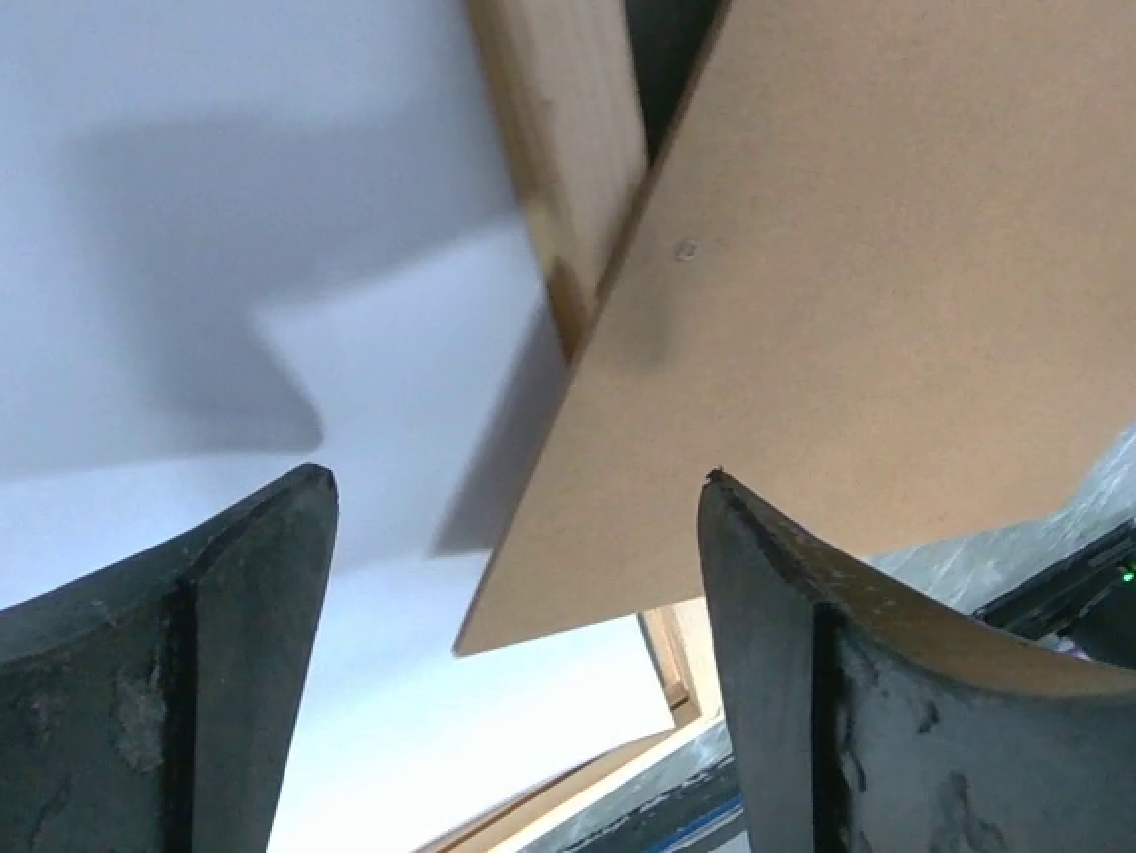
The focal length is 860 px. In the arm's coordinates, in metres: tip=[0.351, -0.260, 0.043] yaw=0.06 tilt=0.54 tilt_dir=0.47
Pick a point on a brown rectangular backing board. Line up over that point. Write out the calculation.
Brown rectangular backing board: pixel (1037, 98)
Where the gripper would land: (443, 381)
Offset right in the picture ≈ 0.136 m
Offset up in the picture ≈ 0.040 m
Picture right, in the arm's axes = (cos(yaw), sin(yaw)) = (cos(0.06), sin(0.06)) = (0.998, 0.060)
Picture up, in the arm's axes = (-sin(yaw), cos(yaw)) = (-0.060, 0.998)
Move = offset right × picture right + offset up × picture up = 0.136 × (0.998, 0.060) + 0.040 × (-0.060, 0.998) = (0.133, 0.048) m
Goal = tip + move = (0.351, -0.260) + (0.133, 0.048) = (0.484, -0.212) m
Length of the move = √(0.133² + 0.048²) = 0.141 m
Already lined up (within 0.02 m)? 0.141 ≥ 0.02, so no
